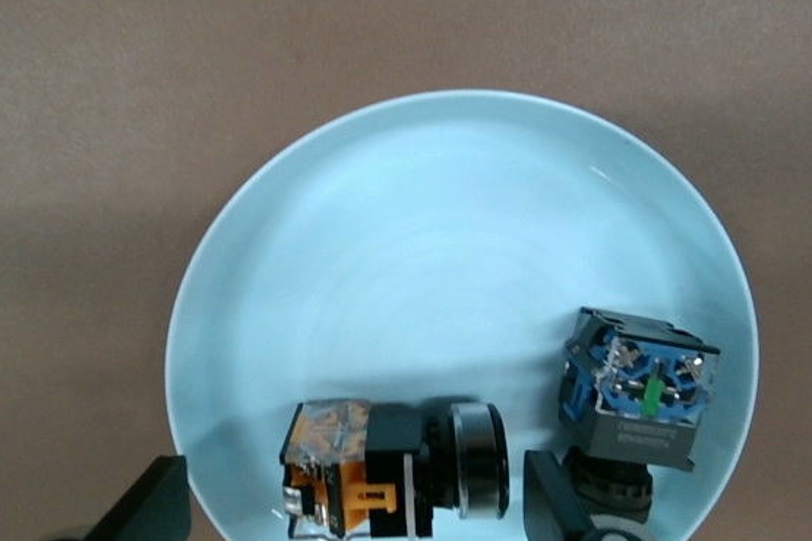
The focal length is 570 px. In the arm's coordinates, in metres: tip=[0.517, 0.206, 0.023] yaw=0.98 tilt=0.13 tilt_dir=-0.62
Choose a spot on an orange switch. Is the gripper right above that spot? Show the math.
Orange switch: pixel (378, 471)
Where the gripper would land: (359, 464)
Error right in the picture ≈ 0.006 m
Error up in the picture ≈ -0.001 m
Picture right, in the arm's axes = (cos(yaw), sin(yaw)) = (cos(0.98), sin(0.98)) = (0.557, 0.830)
Picture up, in the arm's axes = (-sin(yaw), cos(yaw)) = (-0.830, 0.557)
Move = error right × picture right + error up × picture up = 0.006 × (0.557, 0.830) + (-0.001) × (-0.830, 0.557) = (0.004, 0.004) m
Target = tip + move = (0.517, 0.206) + (0.004, 0.004) = (0.521, 0.210) m
Distance to move = √(0.004² + 0.004²) = 0.006 m
Lined up (within 0.02 m)? 0.006 < 0.02, so yes
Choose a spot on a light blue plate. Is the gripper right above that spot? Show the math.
Light blue plate: pixel (435, 230)
Where the gripper would land: (359, 464)
Error right in the picture ≈ 0.025 m
Error up in the picture ≈ 0.064 m
Picture right, in the arm's axes = (cos(yaw), sin(yaw)) = (cos(0.98), sin(0.98)) = (0.557, 0.830)
Picture up, in the arm's axes = (-sin(yaw), cos(yaw)) = (-0.830, 0.557)
Move = error right × picture right + error up × picture up = 0.025 × (0.557, 0.830) + 0.064 × (-0.830, 0.557) = (-0.039, 0.056) m
Target = tip + move = (0.517, 0.206) + (-0.039, 0.056) = (0.478, 0.262) m
Distance to move = √((-0.039)² + 0.056²) = 0.068 m
Lined up (within 0.02 m)? 0.068 ≥ 0.02, so no
